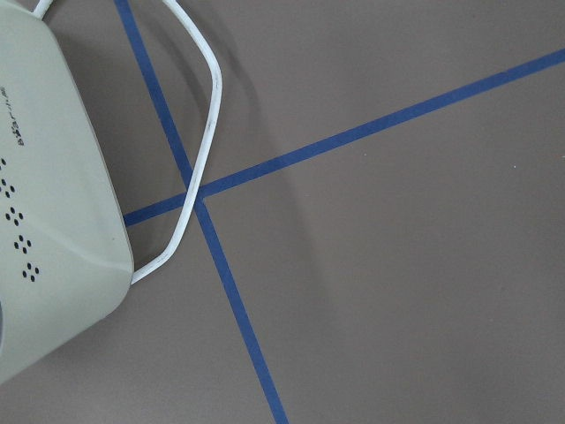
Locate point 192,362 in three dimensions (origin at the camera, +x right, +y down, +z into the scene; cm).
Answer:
(-7.4, 12.2, 33.6)

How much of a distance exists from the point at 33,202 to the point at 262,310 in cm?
19.0

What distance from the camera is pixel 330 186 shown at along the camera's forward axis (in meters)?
0.332

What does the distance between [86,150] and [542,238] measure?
1.173 ft

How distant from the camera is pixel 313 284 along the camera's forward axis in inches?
13.18

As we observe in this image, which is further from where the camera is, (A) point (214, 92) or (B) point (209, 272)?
(B) point (209, 272)

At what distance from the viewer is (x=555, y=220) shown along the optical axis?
33.4 centimetres

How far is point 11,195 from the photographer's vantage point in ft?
0.610

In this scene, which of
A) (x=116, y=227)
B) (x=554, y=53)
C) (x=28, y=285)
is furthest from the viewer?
(x=554, y=53)

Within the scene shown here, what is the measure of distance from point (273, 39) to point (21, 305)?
0.258 metres

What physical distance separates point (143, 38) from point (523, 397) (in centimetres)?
42.7

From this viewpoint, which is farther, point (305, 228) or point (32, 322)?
point (305, 228)

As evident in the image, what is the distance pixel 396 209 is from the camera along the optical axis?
333 millimetres

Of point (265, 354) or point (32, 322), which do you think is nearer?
point (32, 322)

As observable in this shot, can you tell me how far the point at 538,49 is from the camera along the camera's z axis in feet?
1.081

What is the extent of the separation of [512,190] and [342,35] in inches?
7.31

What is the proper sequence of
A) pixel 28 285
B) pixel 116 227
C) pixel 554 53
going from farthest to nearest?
pixel 554 53 → pixel 116 227 → pixel 28 285

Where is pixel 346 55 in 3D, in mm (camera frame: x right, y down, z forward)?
(51, -127, 329)

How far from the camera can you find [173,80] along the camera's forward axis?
32.9 centimetres

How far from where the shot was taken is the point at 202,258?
0.334 meters

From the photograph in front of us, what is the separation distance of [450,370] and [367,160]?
186 mm

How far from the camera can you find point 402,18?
32.9 cm

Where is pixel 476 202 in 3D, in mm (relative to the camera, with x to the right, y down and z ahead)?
(157, -9, 333)
